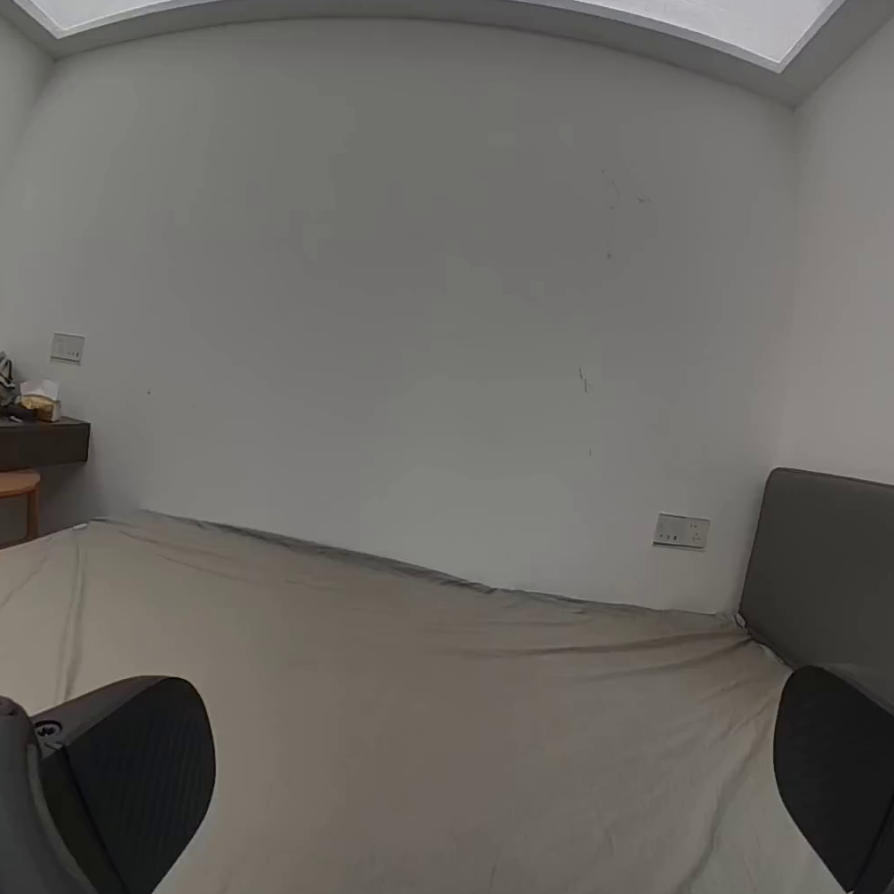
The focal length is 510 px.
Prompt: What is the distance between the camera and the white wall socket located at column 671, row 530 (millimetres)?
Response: 1488 mm

